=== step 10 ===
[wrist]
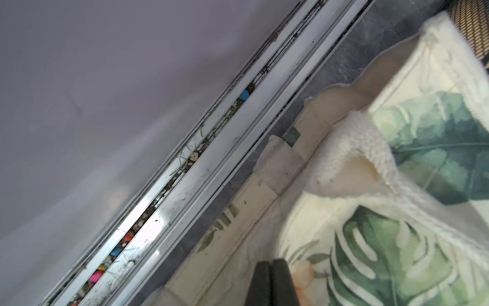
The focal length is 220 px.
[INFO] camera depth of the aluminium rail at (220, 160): 243 mm.
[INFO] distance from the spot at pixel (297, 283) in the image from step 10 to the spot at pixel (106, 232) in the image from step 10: 208 mm.
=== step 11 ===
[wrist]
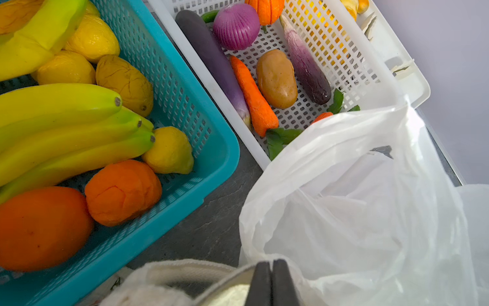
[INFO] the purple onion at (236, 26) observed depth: 329 mm.
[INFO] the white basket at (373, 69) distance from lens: 332 mm.
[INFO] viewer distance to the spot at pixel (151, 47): 260 mm.
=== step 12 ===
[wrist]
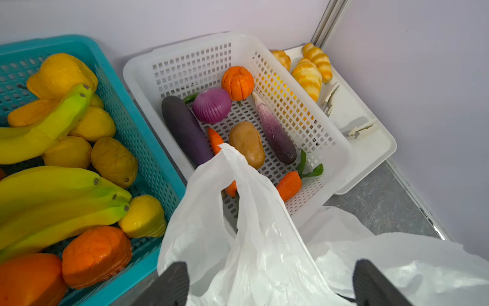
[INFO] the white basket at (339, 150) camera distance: 387 mm.
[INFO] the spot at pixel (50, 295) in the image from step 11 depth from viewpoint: 174 mm.
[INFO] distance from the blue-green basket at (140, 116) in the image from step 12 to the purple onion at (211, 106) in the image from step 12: 125 mm.
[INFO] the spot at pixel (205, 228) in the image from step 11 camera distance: 307 mm.
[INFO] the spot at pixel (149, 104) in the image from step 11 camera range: 294 mm.
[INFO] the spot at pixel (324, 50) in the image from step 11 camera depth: 375 mm.
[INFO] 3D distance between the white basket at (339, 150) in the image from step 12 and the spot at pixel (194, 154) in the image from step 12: 260 mm.
